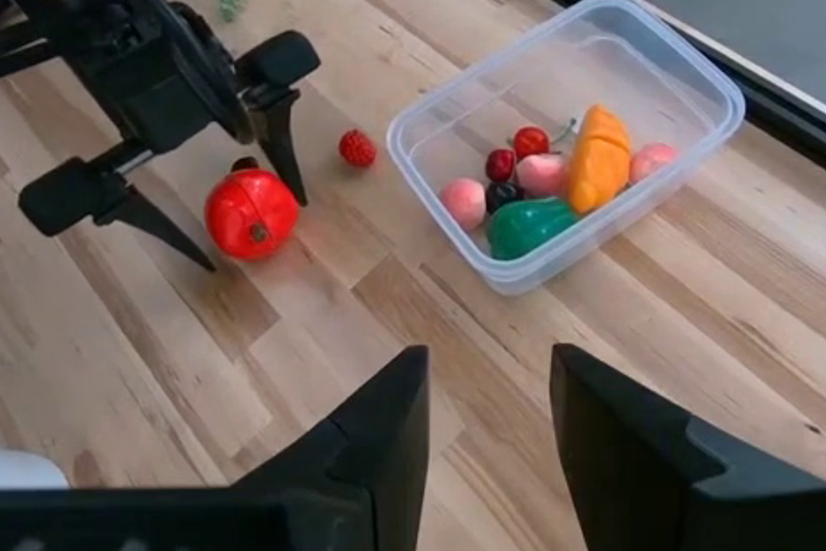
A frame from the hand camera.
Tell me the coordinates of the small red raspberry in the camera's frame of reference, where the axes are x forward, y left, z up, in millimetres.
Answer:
(407, 60, 87)
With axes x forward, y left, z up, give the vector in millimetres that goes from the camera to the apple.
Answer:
(365, 122, 35)
